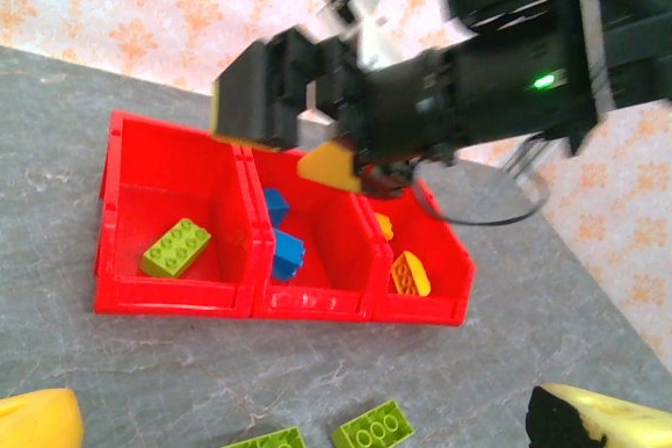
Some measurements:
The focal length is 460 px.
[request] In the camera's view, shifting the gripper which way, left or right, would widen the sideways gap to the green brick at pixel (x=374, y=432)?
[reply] left
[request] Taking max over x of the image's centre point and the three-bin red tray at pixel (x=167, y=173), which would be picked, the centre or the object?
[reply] the centre
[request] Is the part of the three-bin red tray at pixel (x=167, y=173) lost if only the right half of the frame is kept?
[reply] yes
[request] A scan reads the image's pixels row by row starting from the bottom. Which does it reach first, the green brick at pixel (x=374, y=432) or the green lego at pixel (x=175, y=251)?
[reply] the green brick
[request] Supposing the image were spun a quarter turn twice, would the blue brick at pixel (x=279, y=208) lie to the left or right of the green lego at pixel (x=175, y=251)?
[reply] left
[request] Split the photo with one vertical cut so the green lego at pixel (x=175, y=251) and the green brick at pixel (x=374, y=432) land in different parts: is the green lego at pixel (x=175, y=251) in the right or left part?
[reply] left
